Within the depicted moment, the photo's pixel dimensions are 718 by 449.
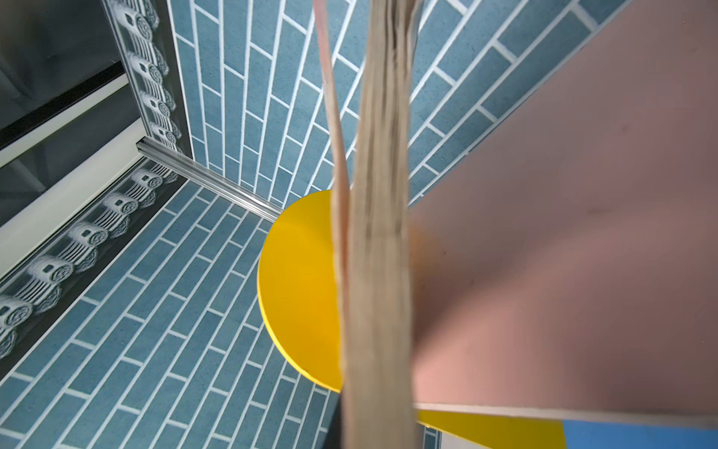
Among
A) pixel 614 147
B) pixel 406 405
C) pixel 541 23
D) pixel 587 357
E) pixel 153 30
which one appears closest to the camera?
pixel 406 405

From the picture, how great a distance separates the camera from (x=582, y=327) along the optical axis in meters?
0.093

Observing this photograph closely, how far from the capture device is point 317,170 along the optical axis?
55.2cm

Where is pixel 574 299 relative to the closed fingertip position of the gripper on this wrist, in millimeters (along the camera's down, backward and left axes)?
(-27, -5, -83)

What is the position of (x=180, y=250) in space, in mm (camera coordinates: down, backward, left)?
(34, -582, 425)

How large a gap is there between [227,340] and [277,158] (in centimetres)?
38.8

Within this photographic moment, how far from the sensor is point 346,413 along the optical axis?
2.69 inches

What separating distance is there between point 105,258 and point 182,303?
0.555 feet

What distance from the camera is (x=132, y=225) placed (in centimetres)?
55.9

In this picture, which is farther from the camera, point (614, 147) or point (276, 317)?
point (276, 317)

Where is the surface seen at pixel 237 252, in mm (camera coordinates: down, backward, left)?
(42, -638, 321)

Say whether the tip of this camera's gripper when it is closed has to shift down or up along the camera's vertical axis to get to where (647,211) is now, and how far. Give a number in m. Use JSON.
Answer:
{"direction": "up", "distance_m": 0.059}

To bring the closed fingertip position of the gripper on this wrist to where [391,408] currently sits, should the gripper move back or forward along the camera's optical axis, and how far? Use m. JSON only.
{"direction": "back", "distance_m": 0.027}

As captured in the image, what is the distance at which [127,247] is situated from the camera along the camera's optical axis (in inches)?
21.22

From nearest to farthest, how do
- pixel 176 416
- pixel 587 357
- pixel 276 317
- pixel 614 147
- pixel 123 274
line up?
1. pixel 587 357
2. pixel 614 147
3. pixel 276 317
4. pixel 176 416
5. pixel 123 274

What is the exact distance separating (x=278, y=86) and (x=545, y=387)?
0.489 metres

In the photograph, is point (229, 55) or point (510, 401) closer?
point (510, 401)

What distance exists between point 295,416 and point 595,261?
63.2 centimetres

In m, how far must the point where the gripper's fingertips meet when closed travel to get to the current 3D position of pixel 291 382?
0.576

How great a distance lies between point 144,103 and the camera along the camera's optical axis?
1.758ft

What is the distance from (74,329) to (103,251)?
14.2cm

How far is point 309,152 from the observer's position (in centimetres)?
52.0

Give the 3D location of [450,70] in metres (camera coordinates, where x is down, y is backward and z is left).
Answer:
(-0.208, -0.343, -0.116)

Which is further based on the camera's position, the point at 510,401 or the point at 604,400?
the point at 510,401

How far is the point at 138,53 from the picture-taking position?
17.57 inches

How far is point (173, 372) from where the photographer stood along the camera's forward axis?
49.3 centimetres

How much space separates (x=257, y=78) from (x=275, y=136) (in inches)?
4.16
